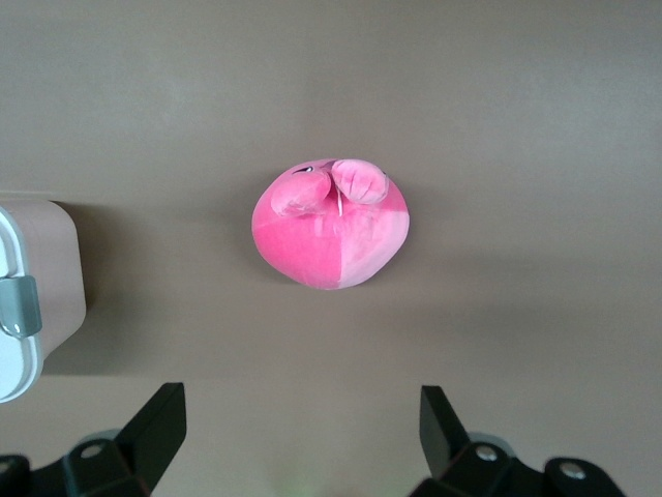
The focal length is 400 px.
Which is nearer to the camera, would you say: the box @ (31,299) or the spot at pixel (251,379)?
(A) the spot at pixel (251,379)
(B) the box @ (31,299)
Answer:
B
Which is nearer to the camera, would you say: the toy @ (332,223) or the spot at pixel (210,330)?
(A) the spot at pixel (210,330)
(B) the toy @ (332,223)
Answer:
B
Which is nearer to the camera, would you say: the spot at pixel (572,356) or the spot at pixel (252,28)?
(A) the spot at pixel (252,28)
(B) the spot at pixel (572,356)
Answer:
A
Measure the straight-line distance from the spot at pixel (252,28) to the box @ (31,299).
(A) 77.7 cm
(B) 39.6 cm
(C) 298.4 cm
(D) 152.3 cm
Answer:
B
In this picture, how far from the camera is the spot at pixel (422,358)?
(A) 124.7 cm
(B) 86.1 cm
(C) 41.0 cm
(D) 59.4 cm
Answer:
D
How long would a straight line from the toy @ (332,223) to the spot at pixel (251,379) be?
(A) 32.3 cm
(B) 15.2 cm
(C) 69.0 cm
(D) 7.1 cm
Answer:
A
